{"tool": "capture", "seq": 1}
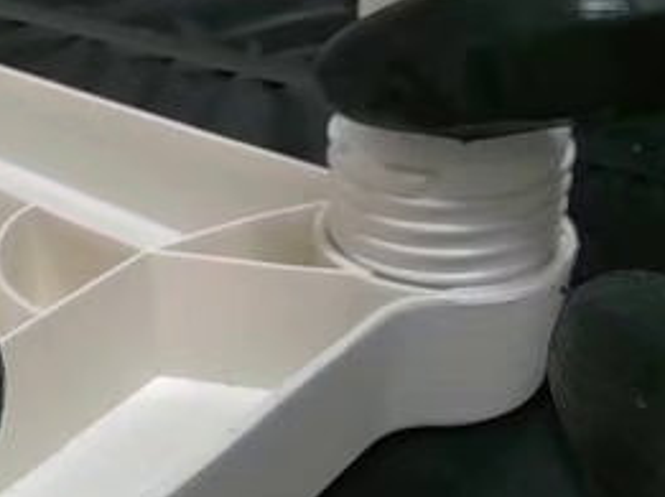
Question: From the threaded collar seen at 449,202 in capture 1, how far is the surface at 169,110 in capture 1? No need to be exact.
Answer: 0.17 meters.

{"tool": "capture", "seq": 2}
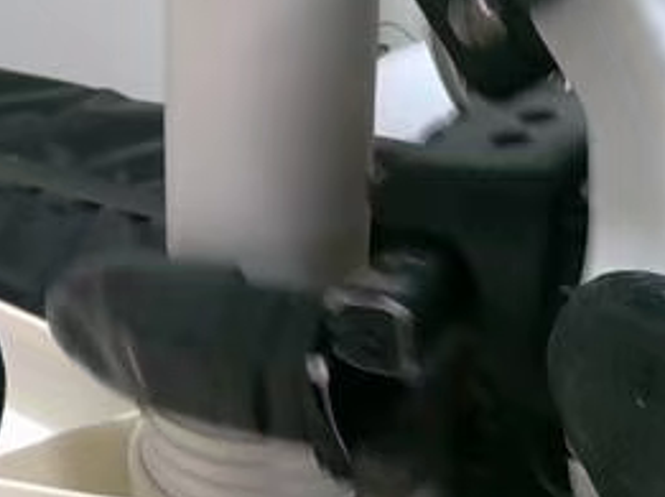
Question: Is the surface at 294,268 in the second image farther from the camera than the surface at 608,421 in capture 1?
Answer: Yes.

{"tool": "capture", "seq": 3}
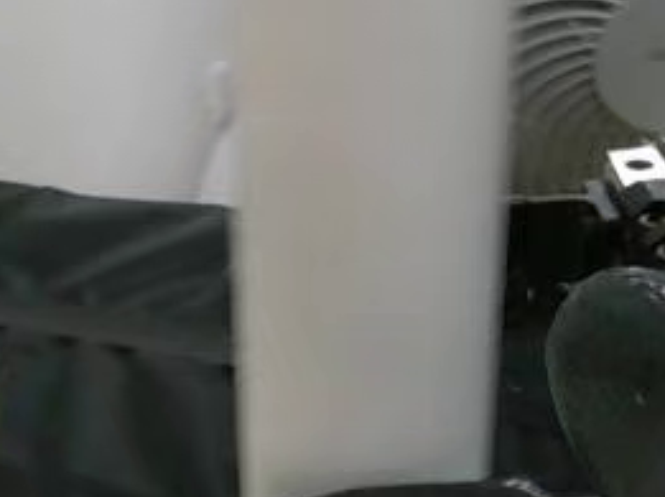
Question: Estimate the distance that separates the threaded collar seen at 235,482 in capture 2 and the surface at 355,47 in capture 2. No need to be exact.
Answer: 0.08 meters.

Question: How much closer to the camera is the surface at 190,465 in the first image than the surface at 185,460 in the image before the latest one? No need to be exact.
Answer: 0.03 meters.

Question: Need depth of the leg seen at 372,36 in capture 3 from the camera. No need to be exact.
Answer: 0.13 meters.

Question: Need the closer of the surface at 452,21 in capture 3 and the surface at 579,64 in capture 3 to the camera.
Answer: The surface at 452,21 in capture 3.

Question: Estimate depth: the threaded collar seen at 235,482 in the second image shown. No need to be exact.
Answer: 0.19 meters.

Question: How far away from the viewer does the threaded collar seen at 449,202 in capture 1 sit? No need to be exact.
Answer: 0.19 meters.

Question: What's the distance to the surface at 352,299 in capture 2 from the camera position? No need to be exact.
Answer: 0.16 meters.

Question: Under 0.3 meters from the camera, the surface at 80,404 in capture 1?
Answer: Yes.

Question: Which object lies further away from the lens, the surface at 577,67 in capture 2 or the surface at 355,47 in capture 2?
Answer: The surface at 355,47 in capture 2.

